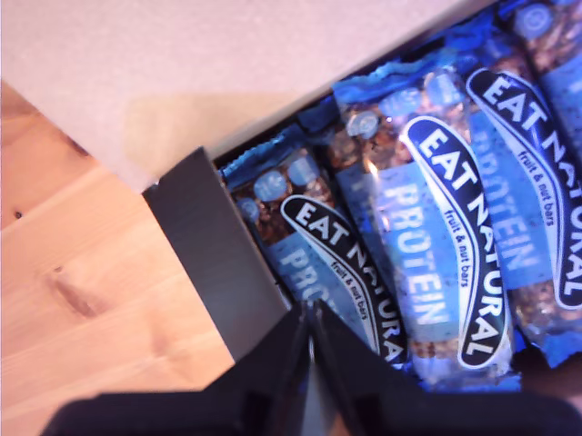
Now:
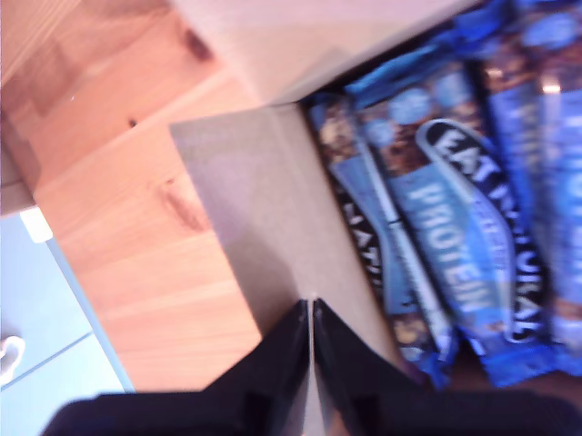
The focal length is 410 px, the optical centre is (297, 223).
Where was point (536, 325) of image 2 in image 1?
[403, 364]
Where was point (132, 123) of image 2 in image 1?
[18, 215]
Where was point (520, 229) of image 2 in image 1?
[374, 282]
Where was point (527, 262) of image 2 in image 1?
[384, 309]
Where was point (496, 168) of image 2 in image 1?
[346, 232]
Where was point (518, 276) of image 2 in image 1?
[381, 323]
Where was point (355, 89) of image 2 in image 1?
[225, 173]
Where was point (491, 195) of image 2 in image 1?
[348, 255]
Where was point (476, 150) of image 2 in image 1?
[328, 218]
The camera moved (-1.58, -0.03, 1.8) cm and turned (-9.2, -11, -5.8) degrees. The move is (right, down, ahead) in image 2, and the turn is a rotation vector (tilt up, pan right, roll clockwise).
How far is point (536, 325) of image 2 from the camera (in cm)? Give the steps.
In image 1: (403, 364)
Lens distortion: small
With the camera's turn undone = (403, 364) rotated by (9.2, 11, 5.8) degrees = (473, 314)
Shift in x = 473 − 536 = -63 px
Pixels from centre = 473 − 297 = 176 px
Depth = (focal length × move right − pixels from centre × move ahead) ÷ shift = (410 × (-1.58) − 176 × 1.8) ÷ (-63) = (-647.8 − 316.8) ÷ (-63) = -964.6 ÷ (-63) = 15.3 cm
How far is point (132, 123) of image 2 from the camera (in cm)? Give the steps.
In image 1: (18, 215)
Lens distortion: small
With the camera's turn undone = (18, 215) rotated by (9.2, 11, 5.8) degrees = (122, 130)
Shift in x = 122 − 132 = -10 px
Pixels from centre = 122 − 297 = -175 px
Depth = (focal length × move right − pixels from centre × move ahead) ÷ shift = (410 × (-1.58) − (-175) × 1.8) ÷ (-10) = (-647.8 − (-315)) ÷ (-10) = -332.8 ÷ (-10) = 33.3 cm
